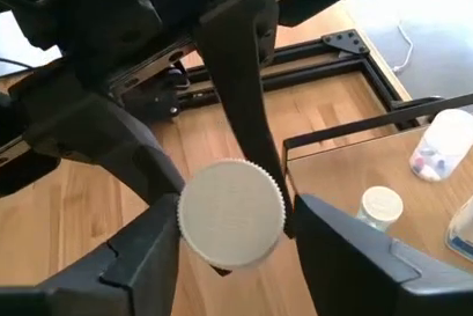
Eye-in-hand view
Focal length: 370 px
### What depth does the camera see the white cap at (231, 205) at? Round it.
Around 0.10 meters.

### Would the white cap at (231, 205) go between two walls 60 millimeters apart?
yes

